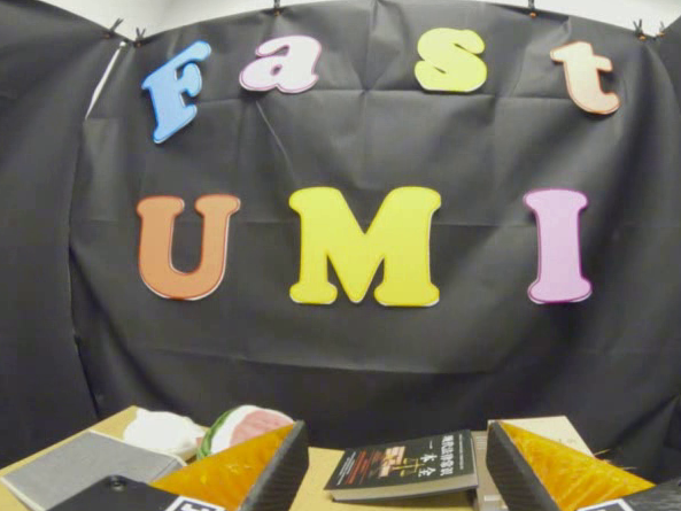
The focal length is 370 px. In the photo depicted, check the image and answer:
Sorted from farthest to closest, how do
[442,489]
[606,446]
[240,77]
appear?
[240,77] → [606,446] → [442,489]

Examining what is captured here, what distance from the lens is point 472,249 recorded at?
813 mm

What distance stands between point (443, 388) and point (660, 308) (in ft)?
1.999

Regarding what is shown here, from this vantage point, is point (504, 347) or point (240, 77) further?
point (240, 77)

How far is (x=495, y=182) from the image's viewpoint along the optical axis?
0.811 meters

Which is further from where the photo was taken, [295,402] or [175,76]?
[175,76]

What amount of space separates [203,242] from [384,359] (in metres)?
0.576

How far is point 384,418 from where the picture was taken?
0.820 m

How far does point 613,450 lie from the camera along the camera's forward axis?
0.660m

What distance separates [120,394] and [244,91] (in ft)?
3.676

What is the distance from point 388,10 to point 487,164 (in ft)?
2.093

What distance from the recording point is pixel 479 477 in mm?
459

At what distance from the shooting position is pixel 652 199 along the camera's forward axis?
0.685 m

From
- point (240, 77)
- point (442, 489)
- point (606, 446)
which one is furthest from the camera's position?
point (240, 77)

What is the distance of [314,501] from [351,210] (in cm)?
72.4

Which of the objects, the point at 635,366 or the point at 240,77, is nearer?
the point at 635,366

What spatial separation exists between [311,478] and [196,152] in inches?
38.25

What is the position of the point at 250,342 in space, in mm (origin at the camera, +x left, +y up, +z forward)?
(234, -249, 901)

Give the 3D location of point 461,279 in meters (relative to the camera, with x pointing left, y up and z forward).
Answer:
(-0.273, -0.063, 0.813)

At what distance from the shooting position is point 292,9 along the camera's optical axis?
0.927 m

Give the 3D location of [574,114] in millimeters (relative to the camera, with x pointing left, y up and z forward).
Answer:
(-592, 439, 762)

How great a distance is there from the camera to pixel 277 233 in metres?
0.912

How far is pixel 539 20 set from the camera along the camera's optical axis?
2.580 ft
